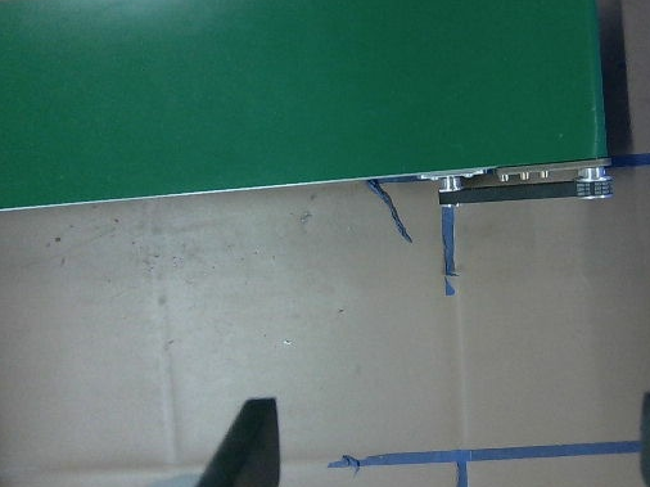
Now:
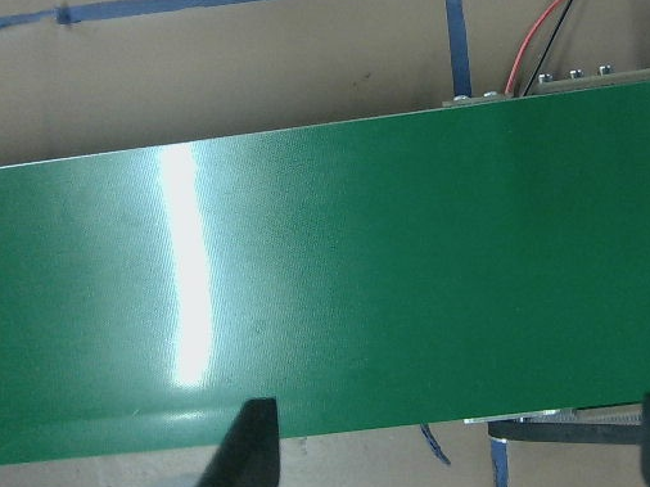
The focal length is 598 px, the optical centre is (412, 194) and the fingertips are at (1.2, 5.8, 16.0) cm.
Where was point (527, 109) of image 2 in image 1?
out of view
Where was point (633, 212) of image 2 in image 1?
[541, 33]
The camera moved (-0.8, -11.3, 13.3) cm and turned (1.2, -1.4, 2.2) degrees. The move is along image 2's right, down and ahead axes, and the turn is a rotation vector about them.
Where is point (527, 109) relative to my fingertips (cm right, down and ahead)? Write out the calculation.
Match in image 1: out of view, so can't triangulate
Depth ≈ 27.8 cm
Right of the camera = (x - centre x) * depth / focal length = (527 - 412) * 27.8 / 598 = 5.3 cm
Down from the camera = (y - centre y) * depth / focal length = (109 - 194) * 27.8 / 598 = -4.0 cm
From the fingertips = (right, down, depth) - fingertips = (5.3, -4.0, 27.8) - (1.2, 5.8, 16.0) = (4.1, -9.8, 11.8) cm
Between the fingers? no
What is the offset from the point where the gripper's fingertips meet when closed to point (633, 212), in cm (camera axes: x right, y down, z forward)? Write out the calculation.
Match in image 1: (541, 33)
Lens distortion: small
With the camera's turn undone = (541, 33) rotated by (-1.2, 1.4, -2.2) degrees = (550, 40)
Parallax in y = 40 - 212 = -172 px
Pixels from centre = 40 - 194 = -154 px
Depth = (focal length * move down - pixels from centre * move ahead) / parallax = (598 * (-11.3) - (-154) * 13.3) / (-172) = (-6757.4 - (-2048.2)) / (-172) = -4709.2 / (-172) = 27.4 cm
Right of the camera = (x - centre x) * depth / focal length = (633 - 412) * 27.4 / 598 = 10.1 cm
Down from the camera = (y - centre y) * depth / focal length = (212 - 194) * 27.4 / 598 = 0.8 cm
From the fingertips = (right, down, depth) - fingertips = (10.1, 0.8, 27.4) - (1.2, 5.8, 16.0) = (8.9, -5.0, 11.4) cm
Between the fingers? no
